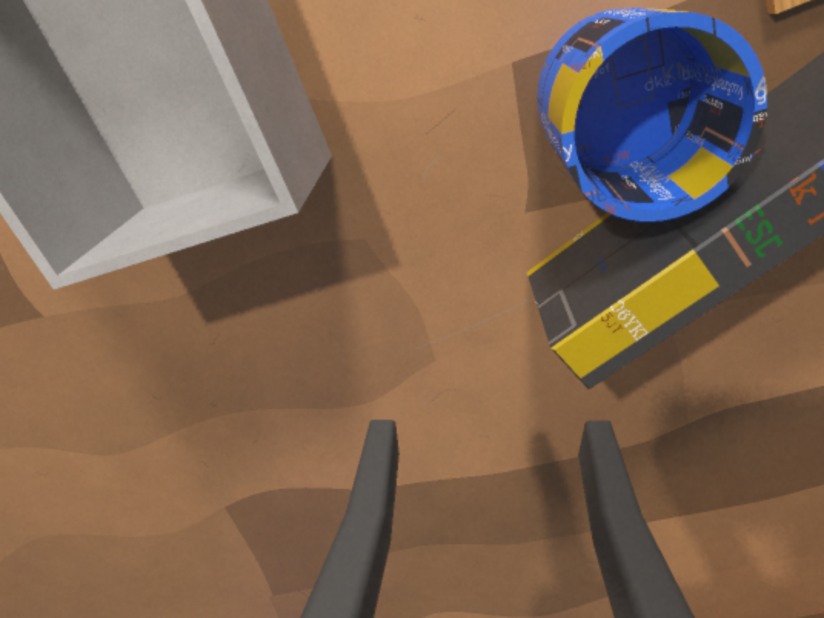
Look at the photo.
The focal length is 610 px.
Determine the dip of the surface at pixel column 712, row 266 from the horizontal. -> about 0°
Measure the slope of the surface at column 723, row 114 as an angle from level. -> about 89°
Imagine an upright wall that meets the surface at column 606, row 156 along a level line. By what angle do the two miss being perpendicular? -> about 0°
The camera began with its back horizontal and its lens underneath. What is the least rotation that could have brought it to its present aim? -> about 29°
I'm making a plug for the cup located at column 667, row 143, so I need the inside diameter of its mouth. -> about 47 mm
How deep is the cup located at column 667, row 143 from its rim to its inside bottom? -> about 42 mm
